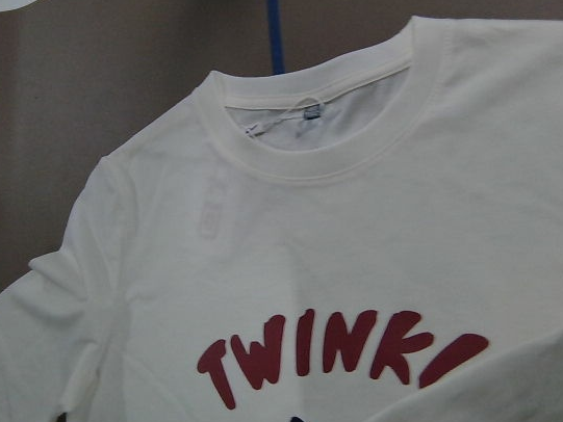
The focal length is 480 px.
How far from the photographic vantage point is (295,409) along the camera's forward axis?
0.328m

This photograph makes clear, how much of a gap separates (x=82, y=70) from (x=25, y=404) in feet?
1.065

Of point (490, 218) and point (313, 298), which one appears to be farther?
point (313, 298)

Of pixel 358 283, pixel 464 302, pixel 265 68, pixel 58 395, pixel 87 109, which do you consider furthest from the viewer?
pixel 87 109

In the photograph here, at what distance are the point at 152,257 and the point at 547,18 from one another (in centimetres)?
33.3

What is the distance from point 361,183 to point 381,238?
0.136 feet

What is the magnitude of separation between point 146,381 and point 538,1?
0.391 m

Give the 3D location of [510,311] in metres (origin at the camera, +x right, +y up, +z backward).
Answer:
(0.134, -0.059, -0.283)

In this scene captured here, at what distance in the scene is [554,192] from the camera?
0.285 metres

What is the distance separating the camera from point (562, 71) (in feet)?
0.975

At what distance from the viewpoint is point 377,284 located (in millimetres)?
320

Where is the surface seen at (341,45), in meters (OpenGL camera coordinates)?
(0.045, 0.124, -0.363)

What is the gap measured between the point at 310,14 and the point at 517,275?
243 mm

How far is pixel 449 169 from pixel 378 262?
0.076m

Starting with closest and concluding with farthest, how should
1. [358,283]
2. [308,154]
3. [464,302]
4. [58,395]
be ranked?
[464,302] → [358,283] → [308,154] → [58,395]

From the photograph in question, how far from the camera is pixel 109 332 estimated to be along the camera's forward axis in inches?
16.00

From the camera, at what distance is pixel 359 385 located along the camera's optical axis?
312 mm

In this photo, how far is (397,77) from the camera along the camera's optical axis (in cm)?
34.0

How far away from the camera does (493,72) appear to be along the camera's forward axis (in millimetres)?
314

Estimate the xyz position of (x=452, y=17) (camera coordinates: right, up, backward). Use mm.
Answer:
(116, 132, -332)

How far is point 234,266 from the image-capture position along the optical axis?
0.368 meters

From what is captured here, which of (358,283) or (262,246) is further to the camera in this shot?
(262,246)

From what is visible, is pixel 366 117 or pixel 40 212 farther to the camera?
pixel 40 212
